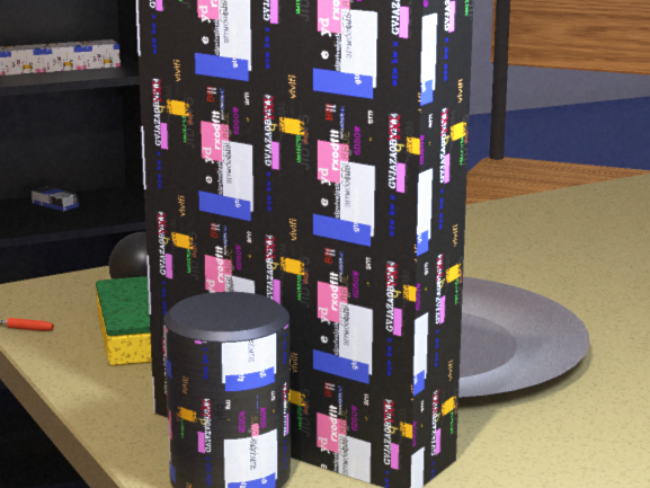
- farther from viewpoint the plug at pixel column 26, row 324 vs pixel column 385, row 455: The plug at pixel column 26, row 324
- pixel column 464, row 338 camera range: 1.03 meters
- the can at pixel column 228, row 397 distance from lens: 0.77 meters
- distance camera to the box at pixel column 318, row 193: 0.79 meters
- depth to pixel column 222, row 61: 0.80 meters
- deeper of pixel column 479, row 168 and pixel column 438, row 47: Pixel column 479, row 168
